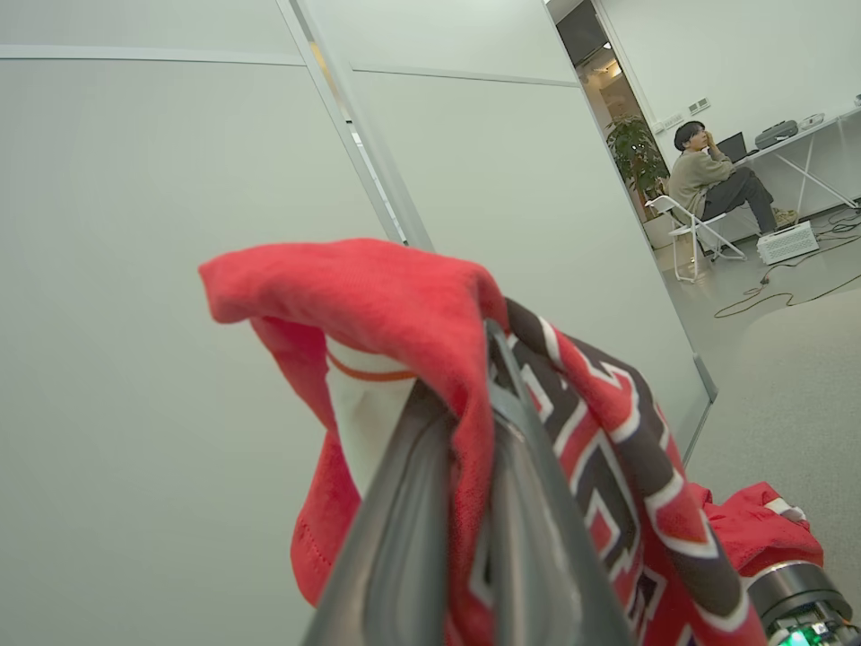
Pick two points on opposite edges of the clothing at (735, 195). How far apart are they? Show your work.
Actual span ~ 41.1 cm
Endpoints: (709, 189), (770, 204)
Apparent span = sqrt((770 - 709)**2 + (204 - 189)**2) = 63 px
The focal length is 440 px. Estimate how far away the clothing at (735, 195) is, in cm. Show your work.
Depth = focal length * actual span / apparent span = 440 * 41.1 / 63 = 287.0 cm
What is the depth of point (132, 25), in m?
0.573
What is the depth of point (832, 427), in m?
0.618
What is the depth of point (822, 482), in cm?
53.8
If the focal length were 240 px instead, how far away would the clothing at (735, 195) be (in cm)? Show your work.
Depth = focal length * actual span / apparent span = 240 * 41.1 / 63 = 156.6 cm
